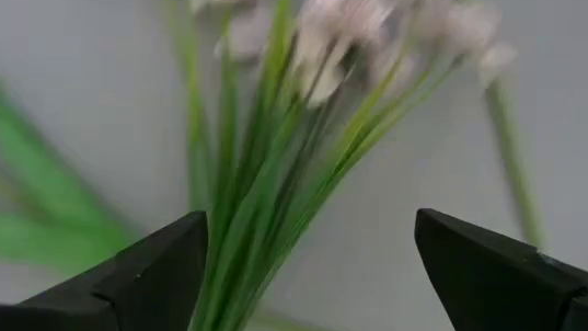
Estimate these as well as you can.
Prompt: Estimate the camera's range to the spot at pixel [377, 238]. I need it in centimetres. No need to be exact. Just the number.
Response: 16

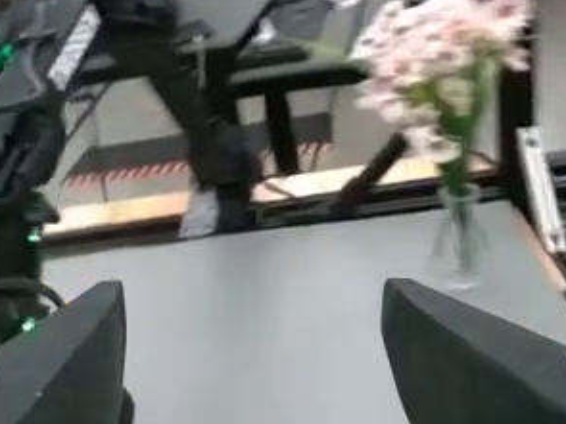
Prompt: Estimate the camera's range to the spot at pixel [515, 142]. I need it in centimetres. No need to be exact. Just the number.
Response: 81

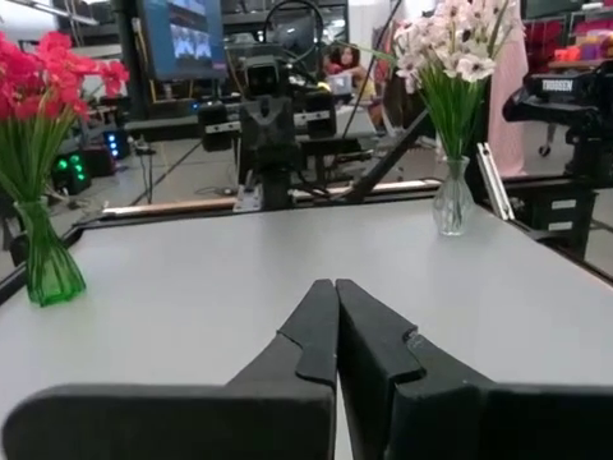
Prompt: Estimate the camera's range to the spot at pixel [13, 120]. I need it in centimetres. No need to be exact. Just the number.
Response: 43

